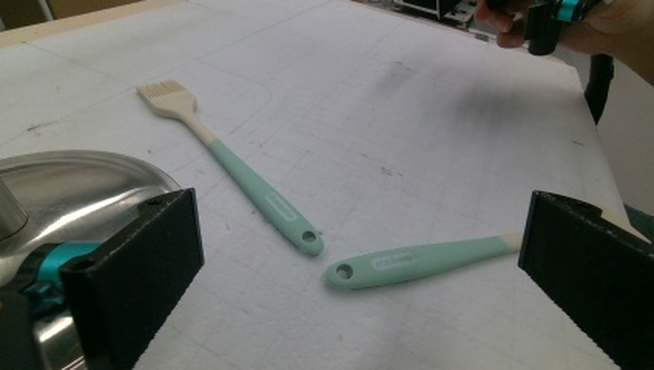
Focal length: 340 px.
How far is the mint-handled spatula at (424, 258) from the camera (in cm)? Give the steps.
Real size ≈ 1.6 cm
Edge pixels: (422, 245), (427, 275)
Size in the image = √((427 - 422)² + (275 - 245)²) = 30 px
Distance = focal length · real size / size in the image = 340 · 1.6 / 30 = 18.1 cm
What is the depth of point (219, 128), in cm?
24.6
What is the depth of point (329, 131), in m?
0.262
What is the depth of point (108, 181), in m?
0.187
